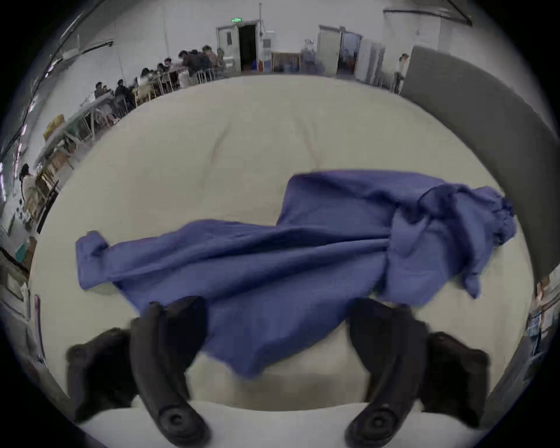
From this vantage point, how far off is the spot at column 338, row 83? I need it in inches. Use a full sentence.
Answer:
Relative to the camera, the spot at column 338, row 83 sits at a depth of 23.1 in.
